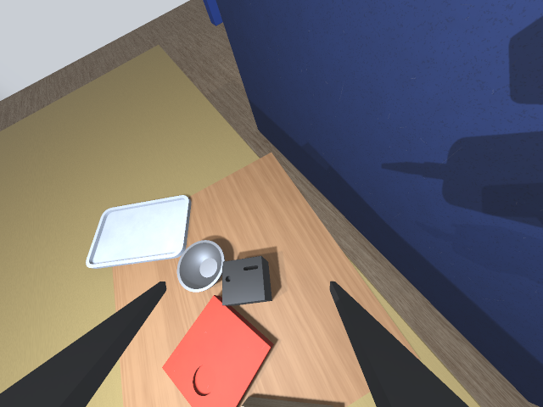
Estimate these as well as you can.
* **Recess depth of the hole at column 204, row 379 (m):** 0.007
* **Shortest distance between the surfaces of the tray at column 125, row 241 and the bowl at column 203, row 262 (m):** 0.030
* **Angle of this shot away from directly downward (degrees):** 29
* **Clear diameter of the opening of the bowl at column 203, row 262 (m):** 0.084
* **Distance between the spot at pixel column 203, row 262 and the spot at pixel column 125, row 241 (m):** 0.211
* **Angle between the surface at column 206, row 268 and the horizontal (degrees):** 0
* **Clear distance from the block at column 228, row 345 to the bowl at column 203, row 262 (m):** 0.014
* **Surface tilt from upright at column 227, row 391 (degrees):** 90
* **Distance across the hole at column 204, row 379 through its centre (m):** 0.037
